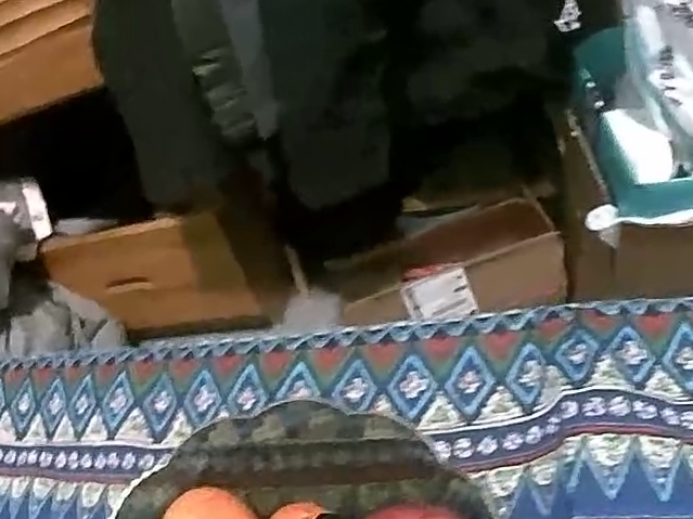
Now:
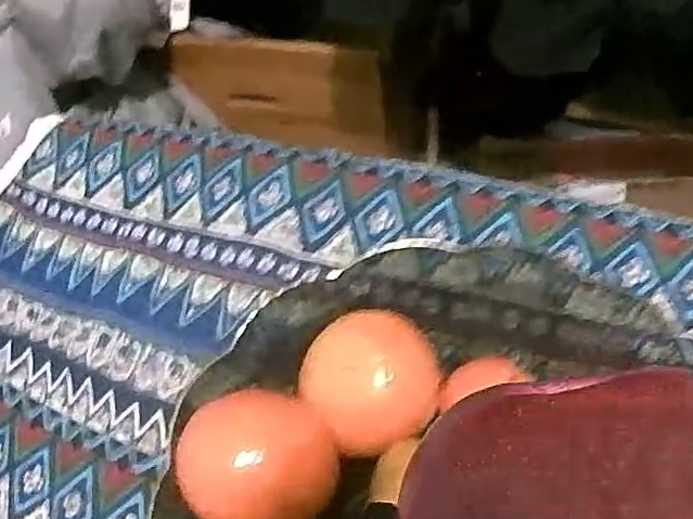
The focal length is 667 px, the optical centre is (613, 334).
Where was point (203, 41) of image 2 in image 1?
[69, 242]
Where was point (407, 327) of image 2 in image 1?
[225, 495]
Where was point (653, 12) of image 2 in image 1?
[432, 102]
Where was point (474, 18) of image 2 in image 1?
[274, 164]
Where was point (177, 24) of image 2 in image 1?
[41, 233]
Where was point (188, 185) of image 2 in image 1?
[58, 407]
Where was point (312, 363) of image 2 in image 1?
out of view
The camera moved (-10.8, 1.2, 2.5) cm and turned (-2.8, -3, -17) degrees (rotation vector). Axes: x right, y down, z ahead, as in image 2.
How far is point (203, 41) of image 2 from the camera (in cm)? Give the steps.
In image 1: (69, 242)
Lens distortion: too large to triangulate
Depth ≈ 68.0 cm
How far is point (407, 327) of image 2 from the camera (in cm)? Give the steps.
In image 1: (225, 495)
Lens distortion: too large to triangulate
Depth ≈ 27.6 cm
